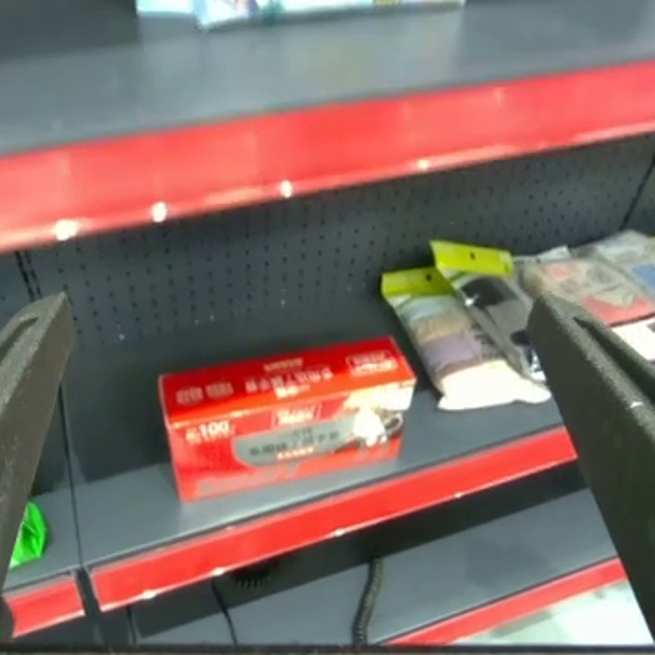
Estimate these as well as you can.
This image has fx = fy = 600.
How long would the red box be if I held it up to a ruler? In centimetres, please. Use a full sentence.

The actual length of the red box is close to 23.4 centimeters.

